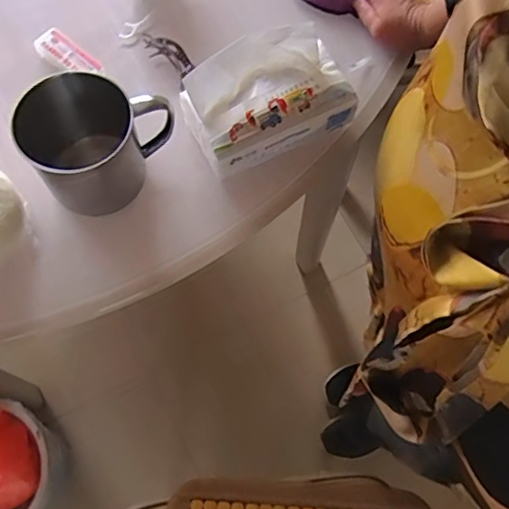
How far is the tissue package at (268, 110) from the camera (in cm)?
54.0
